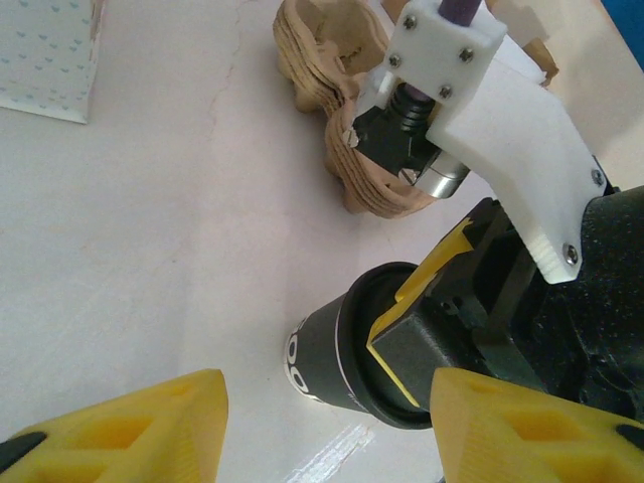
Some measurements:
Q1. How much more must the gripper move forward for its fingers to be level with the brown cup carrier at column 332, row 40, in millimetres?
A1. 361 millimetres

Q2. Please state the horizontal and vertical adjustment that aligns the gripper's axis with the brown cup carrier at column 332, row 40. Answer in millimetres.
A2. right: 6 millimetres; up: 82 millimetres

